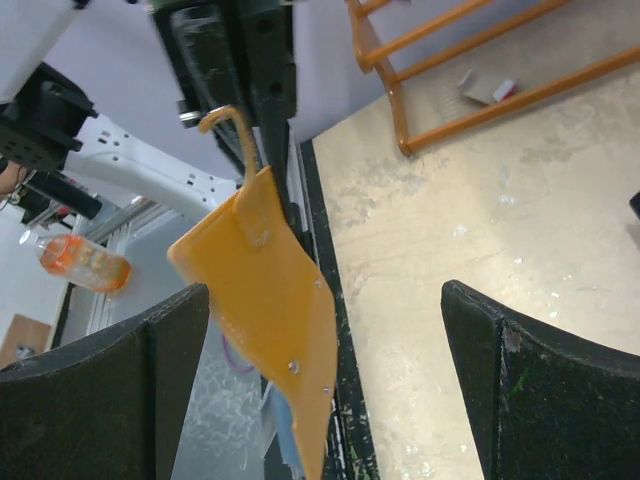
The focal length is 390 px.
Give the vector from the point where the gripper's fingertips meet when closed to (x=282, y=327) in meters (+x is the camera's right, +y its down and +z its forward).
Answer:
(-0.020, 0.024, 0.041)

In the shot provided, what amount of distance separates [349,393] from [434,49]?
1.872ft

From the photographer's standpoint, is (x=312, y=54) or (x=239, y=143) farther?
(x=312, y=54)

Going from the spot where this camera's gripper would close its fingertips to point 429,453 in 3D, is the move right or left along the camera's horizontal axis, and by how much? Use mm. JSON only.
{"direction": "right", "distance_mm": 109}

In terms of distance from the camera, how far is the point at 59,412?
0.218 feet

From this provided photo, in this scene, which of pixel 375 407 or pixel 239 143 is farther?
pixel 375 407

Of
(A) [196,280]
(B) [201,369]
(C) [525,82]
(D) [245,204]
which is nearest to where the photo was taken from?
(A) [196,280]

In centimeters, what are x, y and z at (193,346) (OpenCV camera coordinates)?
(-4.5, 3.4, 13.1)

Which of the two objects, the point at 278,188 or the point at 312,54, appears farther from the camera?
the point at 312,54

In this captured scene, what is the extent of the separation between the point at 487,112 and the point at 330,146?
0.290 m

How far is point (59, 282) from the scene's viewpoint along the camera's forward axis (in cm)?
277.3

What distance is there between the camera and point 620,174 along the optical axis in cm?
43.4

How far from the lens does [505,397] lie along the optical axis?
0.096 m

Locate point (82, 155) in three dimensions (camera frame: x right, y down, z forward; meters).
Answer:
(-0.265, -0.097, 0.421)

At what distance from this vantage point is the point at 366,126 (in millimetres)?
705

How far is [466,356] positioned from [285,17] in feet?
0.578

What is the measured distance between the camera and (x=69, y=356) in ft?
0.257

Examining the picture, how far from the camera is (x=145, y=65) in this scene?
2.161 feet

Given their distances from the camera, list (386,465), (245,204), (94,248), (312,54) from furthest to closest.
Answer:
(94,248)
(312,54)
(386,465)
(245,204)

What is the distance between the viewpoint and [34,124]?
0.388 meters

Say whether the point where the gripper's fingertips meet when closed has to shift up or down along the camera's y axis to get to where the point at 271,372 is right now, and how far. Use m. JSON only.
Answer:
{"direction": "down", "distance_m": 0.041}

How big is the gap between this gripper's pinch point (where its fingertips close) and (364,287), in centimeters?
40.4

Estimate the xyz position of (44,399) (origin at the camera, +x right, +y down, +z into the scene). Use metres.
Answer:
(-0.046, 0.025, 0.063)

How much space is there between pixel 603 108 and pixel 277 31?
47.2cm

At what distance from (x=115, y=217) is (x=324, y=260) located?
2.519 feet

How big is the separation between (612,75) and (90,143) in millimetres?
634

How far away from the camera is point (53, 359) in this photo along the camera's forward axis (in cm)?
7.7
